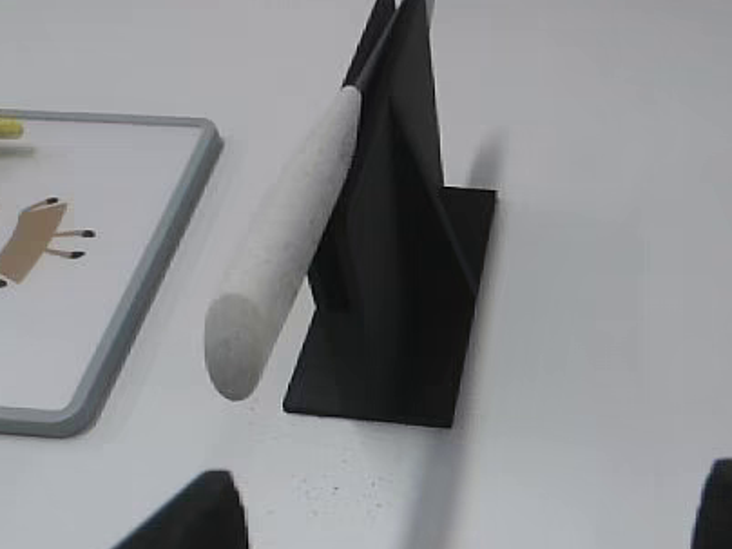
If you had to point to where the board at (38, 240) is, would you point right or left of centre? left
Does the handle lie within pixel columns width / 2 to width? no
